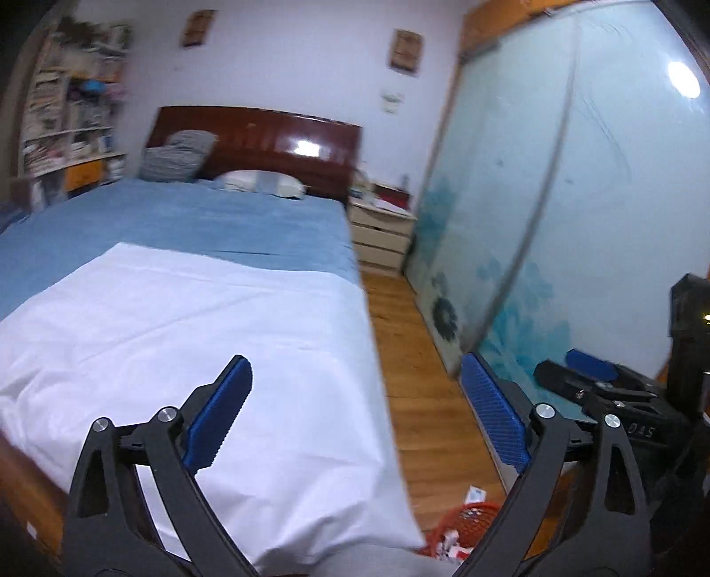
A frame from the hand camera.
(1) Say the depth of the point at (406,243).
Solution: 206.7 cm
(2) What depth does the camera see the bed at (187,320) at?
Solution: 44.5 cm
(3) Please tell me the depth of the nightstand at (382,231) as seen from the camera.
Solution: 200.8 cm
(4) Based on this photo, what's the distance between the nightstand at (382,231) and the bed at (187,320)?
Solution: 171.3 cm
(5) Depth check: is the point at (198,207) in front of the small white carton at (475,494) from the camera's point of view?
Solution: no
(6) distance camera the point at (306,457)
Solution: 27.3 cm
